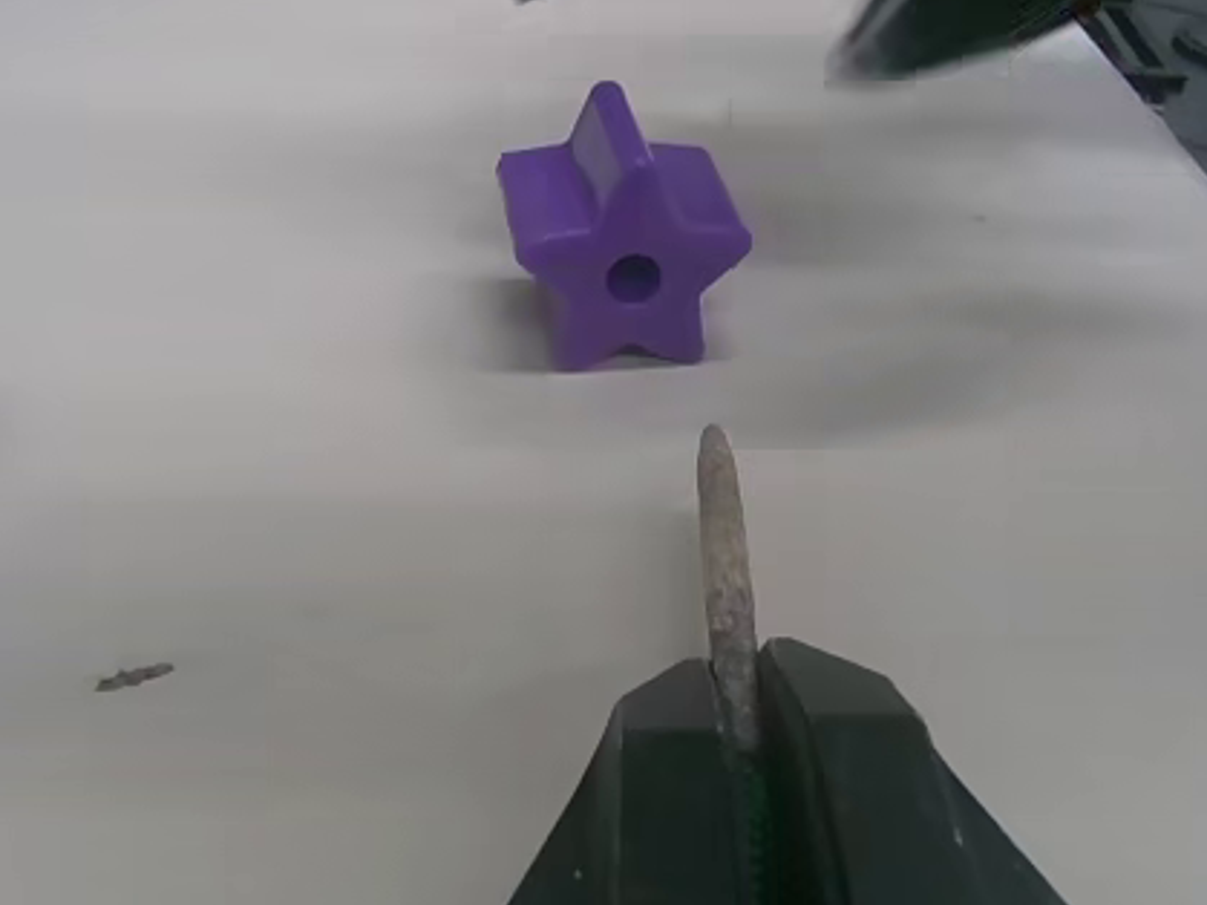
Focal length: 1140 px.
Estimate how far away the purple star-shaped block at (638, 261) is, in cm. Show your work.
Actual size ≈ 3.9 cm
Opposite edges: (582, 112), (677, 363)
Apparent size = √((677 - 582)² + (363 - 112)²) = 268 px
Depth = focal length × actual size / apparent size = 1140 × 3.9 / 268 = 16.6 cm
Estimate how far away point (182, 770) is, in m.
0.111
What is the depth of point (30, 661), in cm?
12.2
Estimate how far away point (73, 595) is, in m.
0.129
